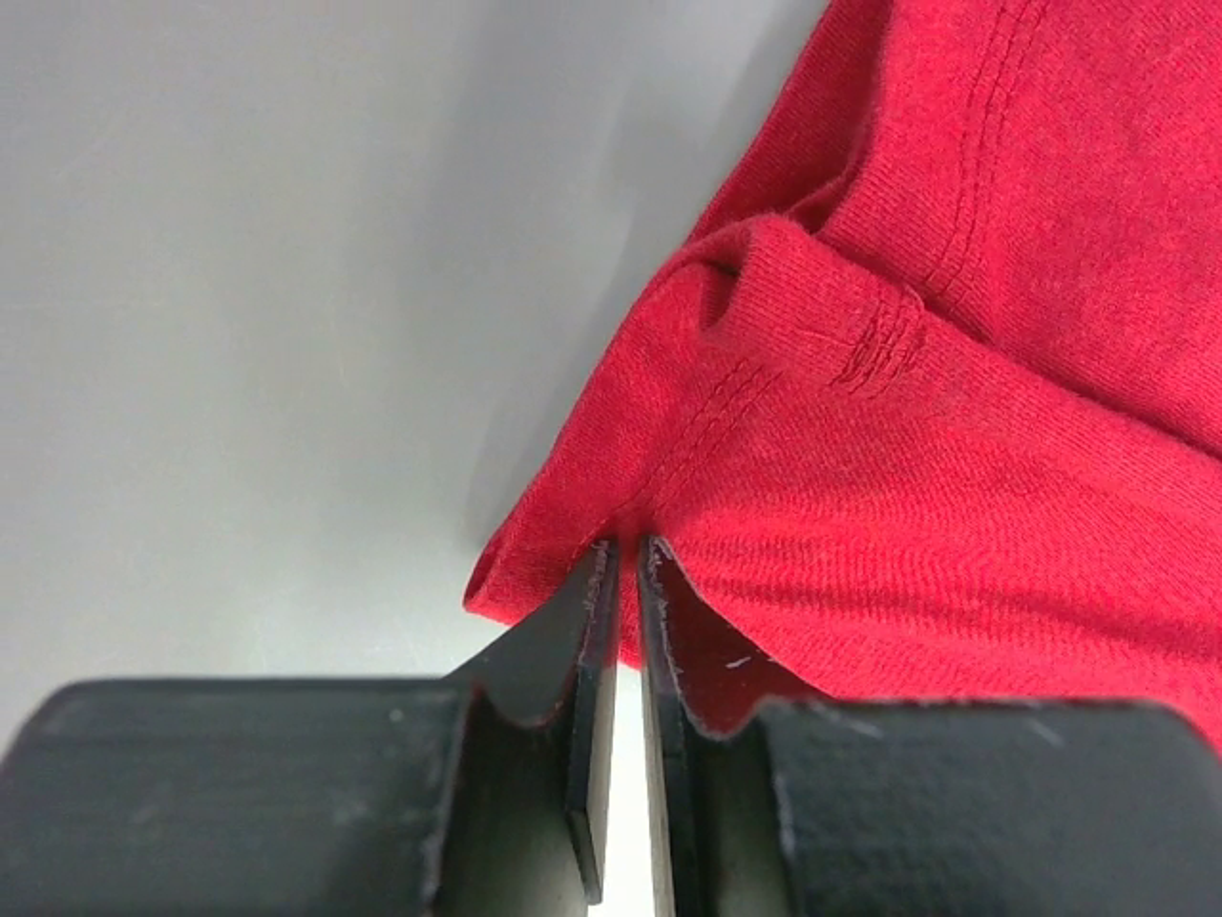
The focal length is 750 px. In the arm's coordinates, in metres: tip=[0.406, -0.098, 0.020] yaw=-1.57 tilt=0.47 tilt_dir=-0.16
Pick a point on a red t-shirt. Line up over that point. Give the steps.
Red t-shirt: at (919, 440)
Going straight down, the gripper lands at: (625, 555)
Gap right in the picture ≈ 0.055 m
Gap up in the picture ≈ 0.024 m
Picture right, in the arm's axes = (cos(yaw), sin(yaw)) = (cos(-1.57), sin(-1.57)) = (0.001, -1.000)
Picture up, in the arm's axes = (-sin(yaw), cos(yaw)) = (1.000, 0.001)
Move = gap right × picture right + gap up × picture up = 0.055 × (0.001, -1.000) + 0.024 × (1.000, 0.001) = (0.024, -0.055) m
Target = tip + move = (0.406, -0.098) + (0.024, -0.055) = (0.430, -0.153) m
Length of the move = √(0.024² + (-0.055)²) = 0.060 m
Lined up already (within 0.02 m)? 0.060 ≥ 0.02, so no
